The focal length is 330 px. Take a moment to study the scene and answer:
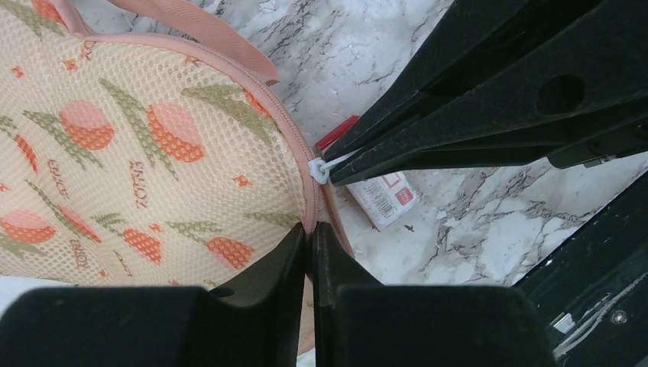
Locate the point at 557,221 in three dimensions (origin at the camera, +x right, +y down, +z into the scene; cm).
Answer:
(17.8, 2.6, 25.4)

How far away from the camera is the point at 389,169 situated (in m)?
0.127

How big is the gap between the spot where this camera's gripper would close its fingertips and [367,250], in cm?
10.6

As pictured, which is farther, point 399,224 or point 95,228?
point 399,224

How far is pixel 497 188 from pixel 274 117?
19.4 cm

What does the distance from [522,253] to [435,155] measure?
0.598ft

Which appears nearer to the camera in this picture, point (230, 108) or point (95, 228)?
point (230, 108)

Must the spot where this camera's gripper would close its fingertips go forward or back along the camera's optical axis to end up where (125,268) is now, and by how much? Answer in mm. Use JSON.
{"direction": "forward", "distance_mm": 27}

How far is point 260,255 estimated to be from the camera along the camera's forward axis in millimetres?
152

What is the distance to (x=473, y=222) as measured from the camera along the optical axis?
0.817ft

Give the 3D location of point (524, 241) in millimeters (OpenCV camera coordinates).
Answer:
(153, 41, 254)

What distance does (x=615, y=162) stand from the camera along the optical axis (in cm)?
25.3

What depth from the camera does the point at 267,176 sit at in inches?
5.13

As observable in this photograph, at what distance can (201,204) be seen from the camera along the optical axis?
0.143m

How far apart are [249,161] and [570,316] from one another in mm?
287

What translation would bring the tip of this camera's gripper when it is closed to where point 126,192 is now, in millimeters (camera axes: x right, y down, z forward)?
(-84, -16, 0)

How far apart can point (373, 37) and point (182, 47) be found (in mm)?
141

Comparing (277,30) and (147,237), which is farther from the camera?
(277,30)

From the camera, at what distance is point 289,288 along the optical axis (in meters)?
0.095

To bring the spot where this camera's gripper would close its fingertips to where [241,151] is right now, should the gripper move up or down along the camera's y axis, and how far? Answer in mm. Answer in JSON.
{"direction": "up", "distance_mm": 32}

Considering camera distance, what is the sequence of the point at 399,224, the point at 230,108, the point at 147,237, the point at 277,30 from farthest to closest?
the point at 399,224
the point at 277,30
the point at 147,237
the point at 230,108

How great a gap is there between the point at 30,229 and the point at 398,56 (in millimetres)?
250

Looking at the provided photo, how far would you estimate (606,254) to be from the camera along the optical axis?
261 millimetres

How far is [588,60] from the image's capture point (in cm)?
6.2

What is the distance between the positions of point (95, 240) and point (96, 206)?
2.6cm

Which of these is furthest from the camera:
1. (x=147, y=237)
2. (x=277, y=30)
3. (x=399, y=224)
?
(x=399, y=224)

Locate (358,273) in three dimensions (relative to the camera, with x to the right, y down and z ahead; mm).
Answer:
(8, 22, 87)
